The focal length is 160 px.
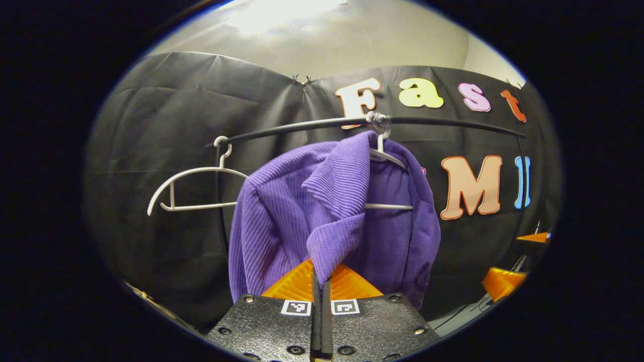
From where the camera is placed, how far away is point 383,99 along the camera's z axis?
64.9 centimetres

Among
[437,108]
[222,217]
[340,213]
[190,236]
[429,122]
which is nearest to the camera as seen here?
[340,213]

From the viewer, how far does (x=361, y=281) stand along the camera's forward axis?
9.0 centimetres

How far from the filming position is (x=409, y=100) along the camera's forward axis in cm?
57.5

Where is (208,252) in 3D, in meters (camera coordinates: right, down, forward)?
(-0.425, 0.297, 0.438)

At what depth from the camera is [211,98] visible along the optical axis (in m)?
0.453

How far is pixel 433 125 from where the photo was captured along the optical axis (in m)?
0.512

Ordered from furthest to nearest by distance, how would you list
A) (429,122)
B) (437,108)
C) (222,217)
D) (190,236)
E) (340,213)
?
(437,108) → (190,236) → (222,217) → (429,122) → (340,213)

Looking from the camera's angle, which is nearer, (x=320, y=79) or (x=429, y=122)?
(x=429, y=122)

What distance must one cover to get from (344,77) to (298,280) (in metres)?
1.087

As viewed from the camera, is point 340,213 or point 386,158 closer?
point 340,213

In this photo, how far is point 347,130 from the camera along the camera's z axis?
29.82 inches

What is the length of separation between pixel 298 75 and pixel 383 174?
1172 mm

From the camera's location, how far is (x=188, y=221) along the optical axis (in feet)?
1.324

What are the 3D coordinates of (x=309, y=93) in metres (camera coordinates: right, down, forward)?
(-0.082, -0.686, 0.926)

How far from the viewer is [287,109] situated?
2.653 feet

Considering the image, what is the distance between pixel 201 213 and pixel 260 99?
0.645 meters

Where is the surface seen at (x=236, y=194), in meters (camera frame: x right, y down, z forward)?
(-0.331, 0.050, 0.562)

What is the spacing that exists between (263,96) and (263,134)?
1.895 ft

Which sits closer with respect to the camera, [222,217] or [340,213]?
[340,213]

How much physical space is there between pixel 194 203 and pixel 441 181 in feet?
3.022

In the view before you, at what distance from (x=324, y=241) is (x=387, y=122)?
244 mm

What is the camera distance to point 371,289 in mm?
79
